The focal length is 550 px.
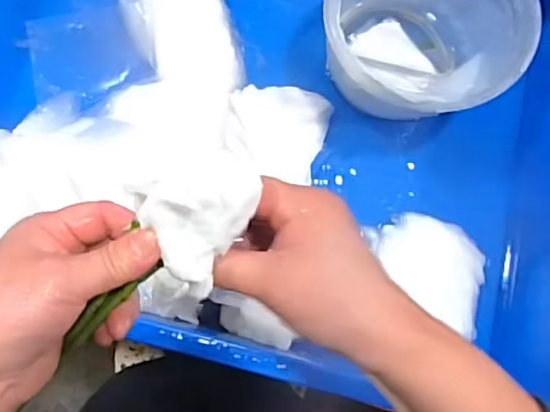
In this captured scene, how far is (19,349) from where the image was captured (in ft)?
0.81

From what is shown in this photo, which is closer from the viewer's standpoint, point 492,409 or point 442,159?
point 492,409

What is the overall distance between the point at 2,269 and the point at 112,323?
0.07 metres

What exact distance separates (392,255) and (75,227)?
320mm

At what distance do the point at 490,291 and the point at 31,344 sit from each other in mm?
432

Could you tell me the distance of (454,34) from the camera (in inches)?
21.60

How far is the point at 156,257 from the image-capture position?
11.02 inches

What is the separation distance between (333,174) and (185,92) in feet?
0.53

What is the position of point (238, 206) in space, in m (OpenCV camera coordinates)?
(-0.019, 0.000, 0.277)

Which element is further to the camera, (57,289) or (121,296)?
(121,296)

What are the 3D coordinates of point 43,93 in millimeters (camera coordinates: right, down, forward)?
(-221, -107, 499)

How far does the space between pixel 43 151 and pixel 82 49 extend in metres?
0.12

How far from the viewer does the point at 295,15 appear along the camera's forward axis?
1.870 feet

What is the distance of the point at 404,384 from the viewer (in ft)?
0.93

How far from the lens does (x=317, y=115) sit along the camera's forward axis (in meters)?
0.53

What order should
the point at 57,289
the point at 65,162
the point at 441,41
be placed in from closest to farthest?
the point at 57,289, the point at 65,162, the point at 441,41

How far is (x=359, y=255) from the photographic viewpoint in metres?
0.29

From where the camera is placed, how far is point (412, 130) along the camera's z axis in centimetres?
57.2

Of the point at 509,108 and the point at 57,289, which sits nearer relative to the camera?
the point at 57,289

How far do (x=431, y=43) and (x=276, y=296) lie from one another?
37.9cm

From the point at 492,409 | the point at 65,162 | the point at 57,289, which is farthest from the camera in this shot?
the point at 65,162

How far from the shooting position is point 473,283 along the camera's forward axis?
0.53 metres

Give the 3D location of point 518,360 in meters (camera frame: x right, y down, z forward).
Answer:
(0.197, 0.125, 0.504)
